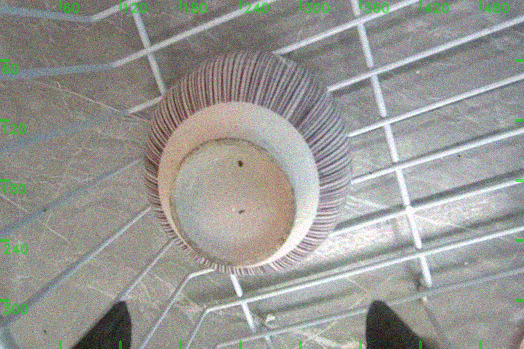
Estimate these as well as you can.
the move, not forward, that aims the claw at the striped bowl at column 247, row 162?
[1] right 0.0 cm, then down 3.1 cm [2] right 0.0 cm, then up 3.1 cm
[2]
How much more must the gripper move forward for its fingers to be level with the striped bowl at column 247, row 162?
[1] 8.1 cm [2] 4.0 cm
[2]
